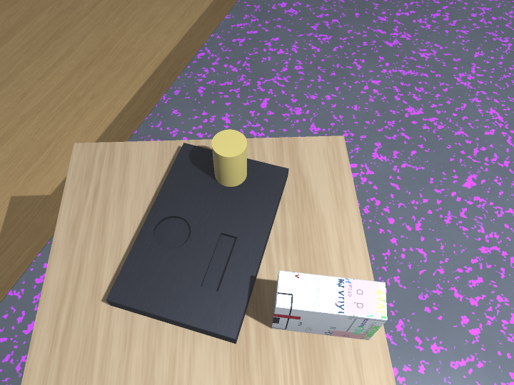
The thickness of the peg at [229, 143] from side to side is 38 millimeters.
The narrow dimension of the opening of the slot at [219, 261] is 18 millimeters.
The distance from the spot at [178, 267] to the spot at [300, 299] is 137 millimeters.
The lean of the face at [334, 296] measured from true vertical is 90 deg.
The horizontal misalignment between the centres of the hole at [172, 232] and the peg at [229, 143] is 98 millimeters.
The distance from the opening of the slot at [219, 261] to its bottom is 4 millimeters.
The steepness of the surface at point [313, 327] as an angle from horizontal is 90 deg.
